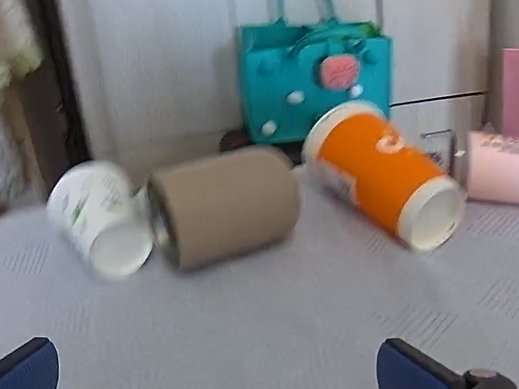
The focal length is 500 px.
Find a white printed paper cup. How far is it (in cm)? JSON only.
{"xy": [92, 207], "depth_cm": 36.8}
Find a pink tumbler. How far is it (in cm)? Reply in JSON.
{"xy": [515, 170], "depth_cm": 37.8}
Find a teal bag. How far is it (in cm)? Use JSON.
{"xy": [285, 59], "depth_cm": 84.3}
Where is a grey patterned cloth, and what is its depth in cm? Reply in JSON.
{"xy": [237, 367], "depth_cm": 28.8}
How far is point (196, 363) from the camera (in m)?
0.296
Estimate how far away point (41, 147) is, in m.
1.223
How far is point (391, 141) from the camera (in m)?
0.380
